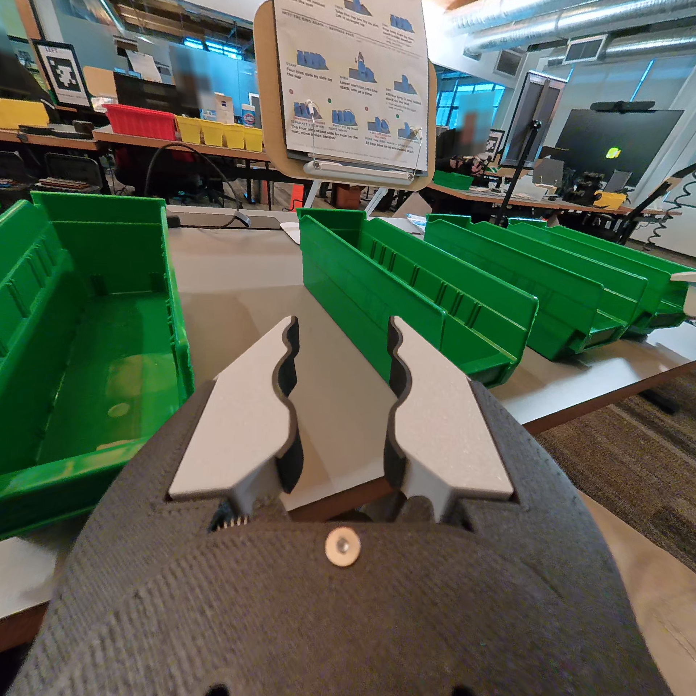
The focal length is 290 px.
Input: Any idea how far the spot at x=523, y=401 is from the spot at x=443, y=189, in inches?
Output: Straight line: 103.2 inches.
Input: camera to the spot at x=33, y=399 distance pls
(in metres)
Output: Maybe 0.185 metres.
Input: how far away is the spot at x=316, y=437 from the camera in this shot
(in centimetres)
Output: Approximately 21.9 centimetres.
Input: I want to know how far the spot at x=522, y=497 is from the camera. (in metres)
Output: Its depth is about 0.062 metres.
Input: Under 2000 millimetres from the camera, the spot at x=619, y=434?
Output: Yes
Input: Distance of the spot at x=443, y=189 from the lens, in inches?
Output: About 95.8 inches from the camera.
